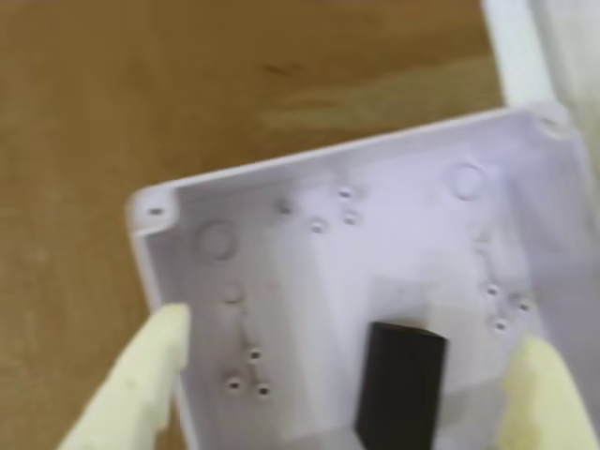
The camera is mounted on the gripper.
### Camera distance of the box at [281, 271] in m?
0.240

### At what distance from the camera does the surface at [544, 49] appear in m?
0.255

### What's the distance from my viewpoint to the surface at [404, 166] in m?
0.245

